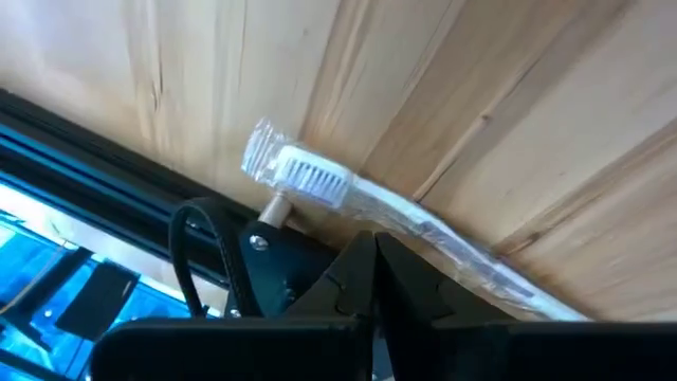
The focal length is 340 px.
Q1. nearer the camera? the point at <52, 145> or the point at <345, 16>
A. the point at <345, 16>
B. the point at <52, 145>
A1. A. the point at <345, 16>

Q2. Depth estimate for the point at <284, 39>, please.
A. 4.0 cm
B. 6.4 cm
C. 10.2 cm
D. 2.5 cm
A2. C. 10.2 cm

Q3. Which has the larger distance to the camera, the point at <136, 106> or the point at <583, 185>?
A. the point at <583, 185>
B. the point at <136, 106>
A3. B. the point at <136, 106>

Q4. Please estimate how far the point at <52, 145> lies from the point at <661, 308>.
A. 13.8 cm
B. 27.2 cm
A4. B. 27.2 cm

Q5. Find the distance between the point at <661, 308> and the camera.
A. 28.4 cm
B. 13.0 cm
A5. B. 13.0 cm

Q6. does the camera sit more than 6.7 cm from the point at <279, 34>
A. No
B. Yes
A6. B. Yes

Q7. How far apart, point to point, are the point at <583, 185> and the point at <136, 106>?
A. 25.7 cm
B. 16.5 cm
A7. B. 16.5 cm

